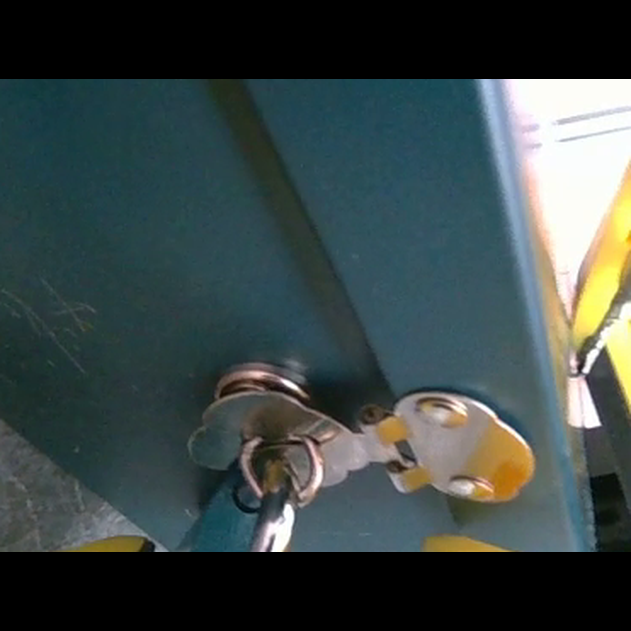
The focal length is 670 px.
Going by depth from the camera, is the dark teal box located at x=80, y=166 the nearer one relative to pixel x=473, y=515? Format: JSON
{"answer": true}
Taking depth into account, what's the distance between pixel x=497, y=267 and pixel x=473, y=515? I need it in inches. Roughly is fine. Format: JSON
{"answer_in": 2}
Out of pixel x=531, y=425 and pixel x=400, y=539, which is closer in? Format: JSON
{"answer": "pixel x=531, y=425"}
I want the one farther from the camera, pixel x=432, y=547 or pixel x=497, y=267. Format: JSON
{"answer": "pixel x=432, y=547"}
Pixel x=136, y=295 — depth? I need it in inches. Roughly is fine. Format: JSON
{"answer_in": 3}
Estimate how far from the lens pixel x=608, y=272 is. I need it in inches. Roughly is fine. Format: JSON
{"answer_in": 5}
